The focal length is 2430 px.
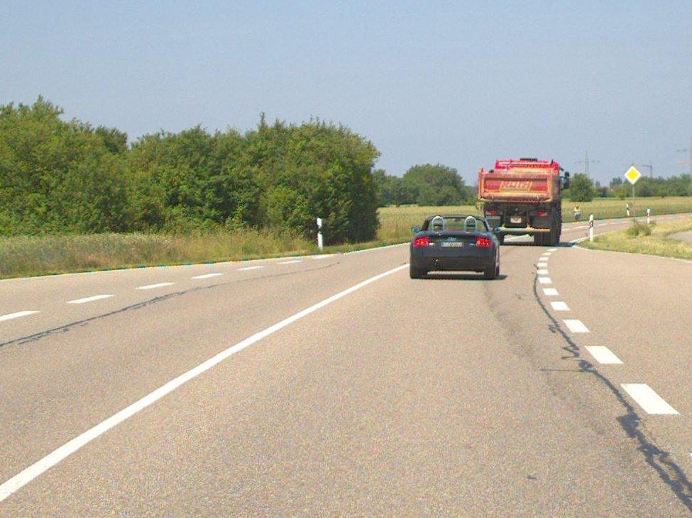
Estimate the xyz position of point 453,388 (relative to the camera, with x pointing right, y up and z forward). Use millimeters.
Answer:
(897, -1079, 20286)

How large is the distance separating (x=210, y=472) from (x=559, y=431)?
3.42 metres

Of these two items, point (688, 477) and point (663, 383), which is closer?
point (688, 477)

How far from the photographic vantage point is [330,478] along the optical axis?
1351cm

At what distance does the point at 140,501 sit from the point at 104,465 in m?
1.77

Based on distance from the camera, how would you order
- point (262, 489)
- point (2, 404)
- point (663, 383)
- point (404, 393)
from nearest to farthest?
1. point (262, 489)
2. point (2, 404)
3. point (404, 393)
4. point (663, 383)

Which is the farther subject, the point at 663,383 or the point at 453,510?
the point at 663,383

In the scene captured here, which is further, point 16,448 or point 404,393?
point 404,393

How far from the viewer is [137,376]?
833 inches

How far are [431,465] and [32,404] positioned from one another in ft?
16.6

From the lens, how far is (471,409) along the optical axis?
18262mm

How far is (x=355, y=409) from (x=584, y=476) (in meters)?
4.49

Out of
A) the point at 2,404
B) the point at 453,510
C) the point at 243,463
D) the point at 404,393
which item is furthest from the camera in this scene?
the point at 404,393

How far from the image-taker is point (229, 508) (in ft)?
40.1

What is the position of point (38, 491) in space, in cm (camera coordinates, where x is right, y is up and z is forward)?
(-161, -122, 1285)

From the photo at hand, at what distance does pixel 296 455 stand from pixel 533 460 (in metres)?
1.44

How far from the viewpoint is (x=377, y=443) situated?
15542 millimetres

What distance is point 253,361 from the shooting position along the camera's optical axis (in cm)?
2351

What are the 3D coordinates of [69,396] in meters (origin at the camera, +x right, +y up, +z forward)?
(-2.18, -1.08, 19.31)

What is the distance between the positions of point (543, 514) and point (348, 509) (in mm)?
964

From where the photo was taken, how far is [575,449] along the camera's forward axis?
50.1ft

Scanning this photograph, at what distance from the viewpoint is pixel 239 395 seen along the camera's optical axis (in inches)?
765

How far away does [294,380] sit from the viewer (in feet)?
69.2
